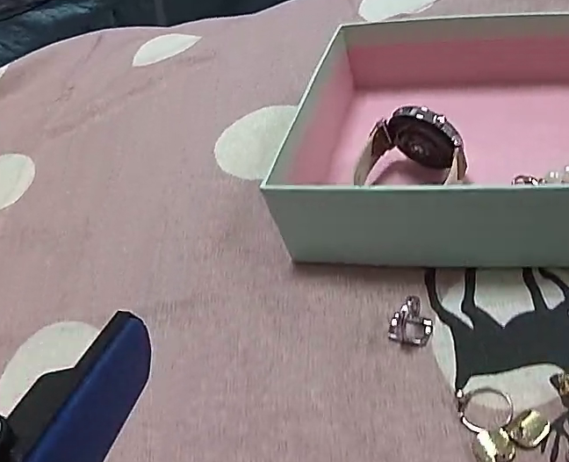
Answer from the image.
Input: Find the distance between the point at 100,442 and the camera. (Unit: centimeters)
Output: Close to 9.2 centimeters.
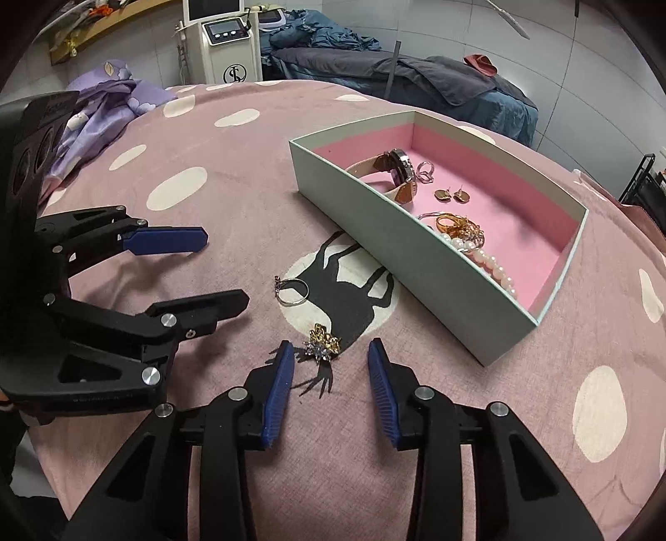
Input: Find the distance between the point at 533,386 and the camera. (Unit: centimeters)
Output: Close to 10.0 centimeters.
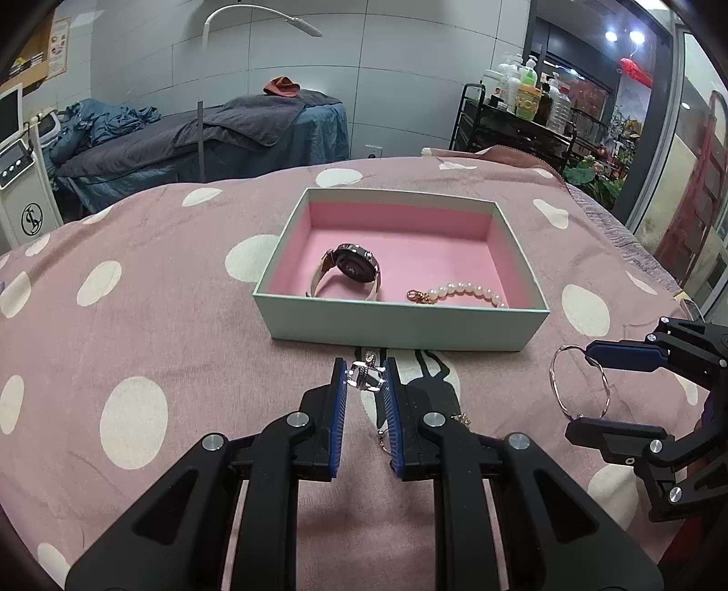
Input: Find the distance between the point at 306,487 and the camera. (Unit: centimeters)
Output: Close to 12.5 centimeters.
